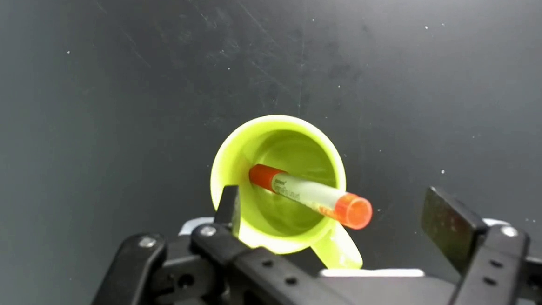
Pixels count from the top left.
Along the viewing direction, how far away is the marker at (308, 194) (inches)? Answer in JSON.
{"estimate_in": 8.1}
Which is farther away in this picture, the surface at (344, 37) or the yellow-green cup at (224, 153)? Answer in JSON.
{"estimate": "surface at (344, 37)"}
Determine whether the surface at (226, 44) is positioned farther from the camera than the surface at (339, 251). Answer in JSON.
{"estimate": true}
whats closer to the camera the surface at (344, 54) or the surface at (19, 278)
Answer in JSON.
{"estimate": "surface at (344, 54)"}
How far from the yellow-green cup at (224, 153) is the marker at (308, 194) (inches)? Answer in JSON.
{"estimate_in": 2.4}
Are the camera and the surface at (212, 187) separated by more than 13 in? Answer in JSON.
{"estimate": false}
